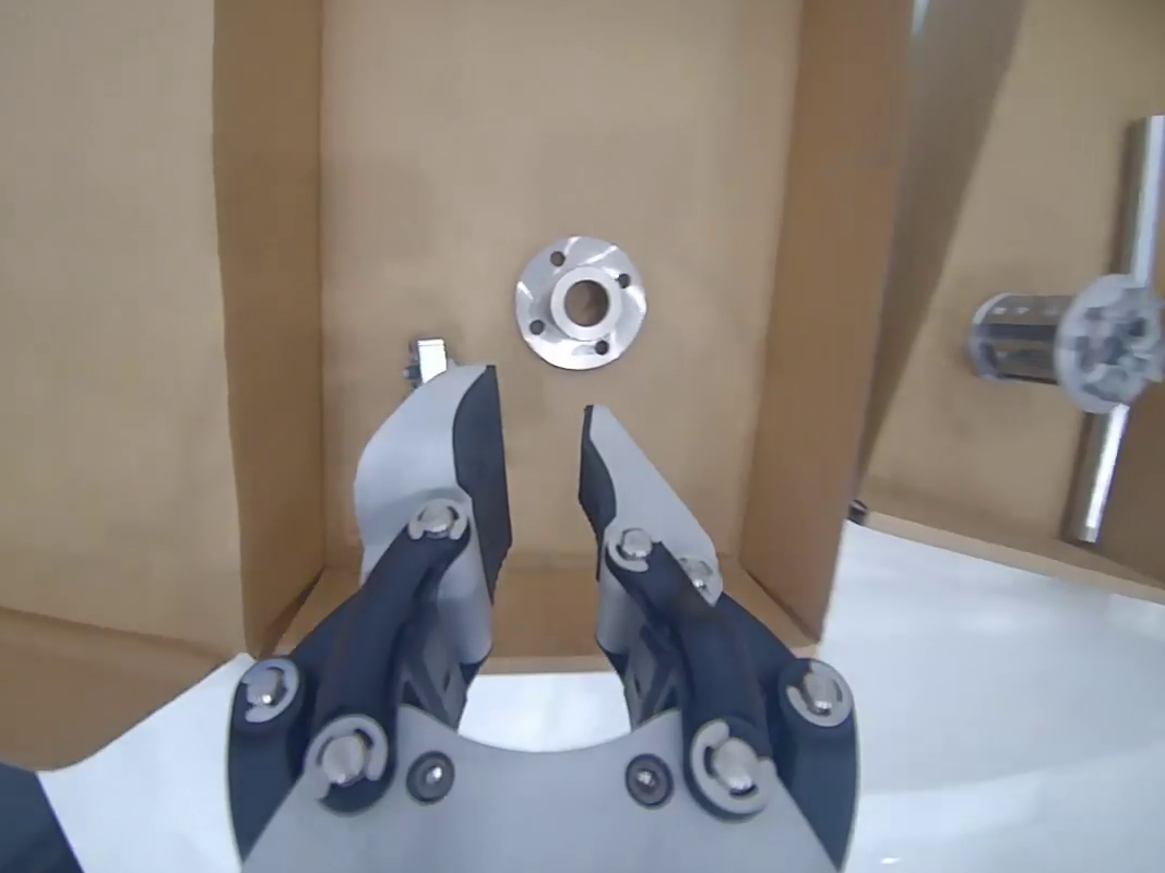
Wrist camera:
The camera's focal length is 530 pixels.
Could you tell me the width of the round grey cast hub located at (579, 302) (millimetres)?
57
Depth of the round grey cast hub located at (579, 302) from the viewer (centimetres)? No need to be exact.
23
